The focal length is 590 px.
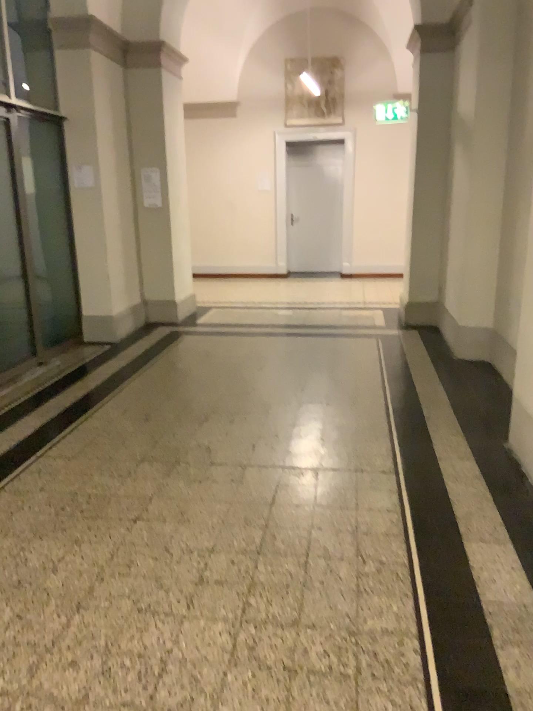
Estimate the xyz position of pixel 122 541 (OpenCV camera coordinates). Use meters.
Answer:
(-0.62, 0.84, 2.56)

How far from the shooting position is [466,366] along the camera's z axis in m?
4.99

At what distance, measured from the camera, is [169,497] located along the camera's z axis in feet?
9.61

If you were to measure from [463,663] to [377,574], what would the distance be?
493 mm

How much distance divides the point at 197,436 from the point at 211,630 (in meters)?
1.72

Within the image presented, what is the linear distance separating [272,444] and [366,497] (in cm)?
80

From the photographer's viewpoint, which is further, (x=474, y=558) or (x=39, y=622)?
(x=474, y=558)

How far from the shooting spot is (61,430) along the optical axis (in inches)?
149

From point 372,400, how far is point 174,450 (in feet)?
5.01

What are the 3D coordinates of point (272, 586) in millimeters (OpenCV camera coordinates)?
(26, 907, 2258)

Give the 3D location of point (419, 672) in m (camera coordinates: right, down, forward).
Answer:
(0.48, 1.00, 1.83)

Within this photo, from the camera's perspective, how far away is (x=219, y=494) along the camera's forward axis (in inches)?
116

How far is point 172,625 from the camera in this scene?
6.74 feet

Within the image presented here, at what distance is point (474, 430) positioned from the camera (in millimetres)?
3678

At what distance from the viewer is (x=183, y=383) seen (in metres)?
4.73

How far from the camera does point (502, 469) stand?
3172 mm

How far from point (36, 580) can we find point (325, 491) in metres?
1.37

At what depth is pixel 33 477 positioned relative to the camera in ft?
10.4

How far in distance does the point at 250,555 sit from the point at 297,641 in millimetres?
524
